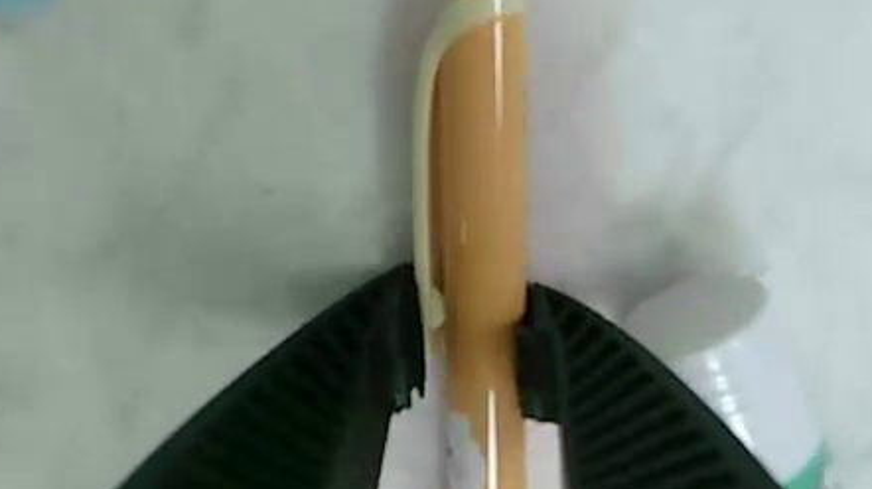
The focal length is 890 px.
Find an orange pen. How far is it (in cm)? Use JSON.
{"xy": [478, 150], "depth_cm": 12.1}
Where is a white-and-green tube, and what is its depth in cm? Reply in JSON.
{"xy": [752, 417], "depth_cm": 12.4}
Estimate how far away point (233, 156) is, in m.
0.12
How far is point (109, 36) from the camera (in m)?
0.12
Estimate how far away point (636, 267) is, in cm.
13.1
